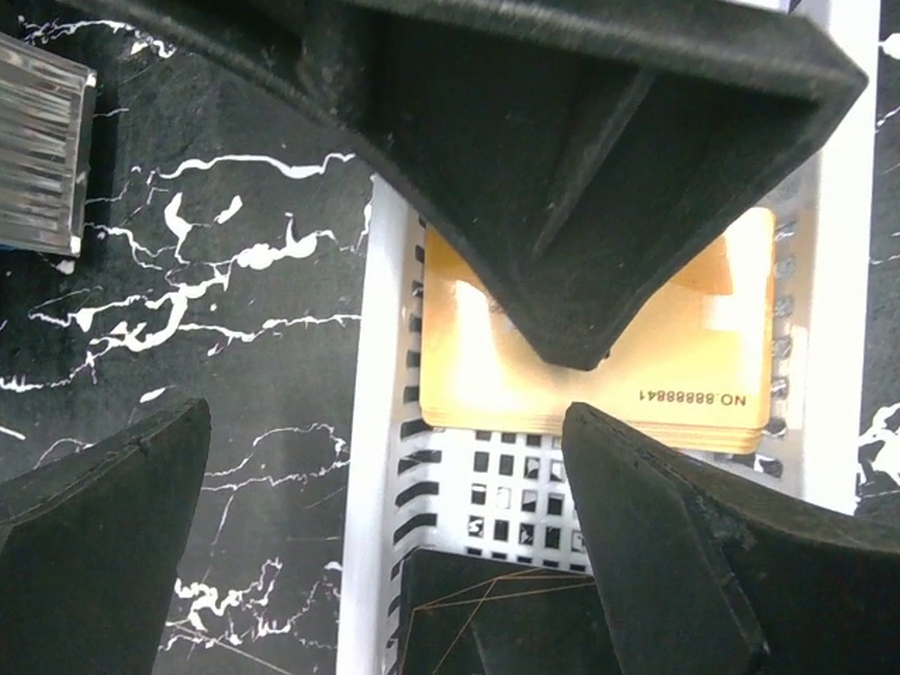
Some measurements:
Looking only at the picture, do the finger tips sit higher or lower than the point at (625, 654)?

higher

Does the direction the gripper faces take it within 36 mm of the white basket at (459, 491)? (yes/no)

no

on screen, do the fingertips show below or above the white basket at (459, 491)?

above

